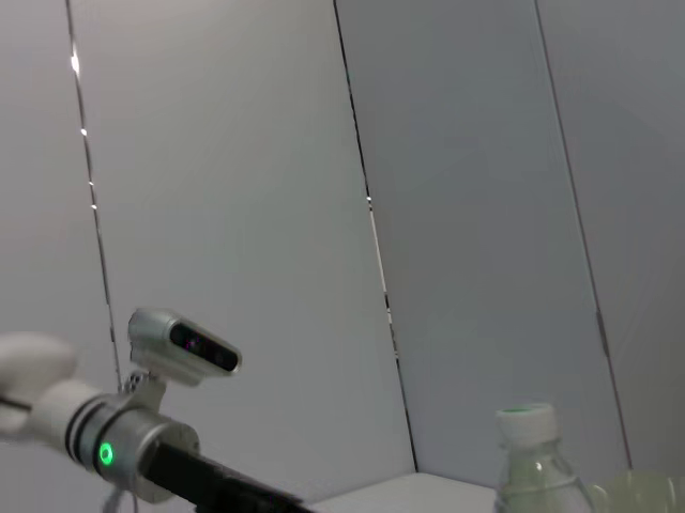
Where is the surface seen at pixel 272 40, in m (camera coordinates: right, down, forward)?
(-0.118, -0.333, 0.994)

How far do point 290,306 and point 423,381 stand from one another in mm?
222

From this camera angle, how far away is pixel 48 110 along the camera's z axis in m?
0.84

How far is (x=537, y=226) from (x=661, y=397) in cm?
21.2

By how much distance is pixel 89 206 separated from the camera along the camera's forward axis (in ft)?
2.77

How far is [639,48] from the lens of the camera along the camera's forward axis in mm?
578

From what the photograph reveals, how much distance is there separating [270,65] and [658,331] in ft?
2.18

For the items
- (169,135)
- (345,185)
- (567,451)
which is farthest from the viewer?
(345,185)

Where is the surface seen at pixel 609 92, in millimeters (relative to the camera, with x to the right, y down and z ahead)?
(242, -155, 610)

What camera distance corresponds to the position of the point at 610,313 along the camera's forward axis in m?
0.64

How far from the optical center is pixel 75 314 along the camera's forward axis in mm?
815

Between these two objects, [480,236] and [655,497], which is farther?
[480,236]

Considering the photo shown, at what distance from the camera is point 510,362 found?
2.544 ft

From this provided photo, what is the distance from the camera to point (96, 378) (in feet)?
2.68

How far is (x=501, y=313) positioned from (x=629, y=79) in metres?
0.30

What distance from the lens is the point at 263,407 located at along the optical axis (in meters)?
0.90

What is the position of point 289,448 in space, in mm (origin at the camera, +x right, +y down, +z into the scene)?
(-84, 267, 910)

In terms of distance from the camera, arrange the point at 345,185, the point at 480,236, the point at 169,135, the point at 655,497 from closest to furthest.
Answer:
the point at 655,497
the point at 480,236
the point at 169,135
the point at 345,185

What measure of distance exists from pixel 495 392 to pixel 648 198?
323mm

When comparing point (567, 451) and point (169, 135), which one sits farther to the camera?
point (169, 135)

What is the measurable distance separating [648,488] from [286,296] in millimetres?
527

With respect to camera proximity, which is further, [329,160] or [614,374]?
[329,160]

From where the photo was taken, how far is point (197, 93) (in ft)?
3.05
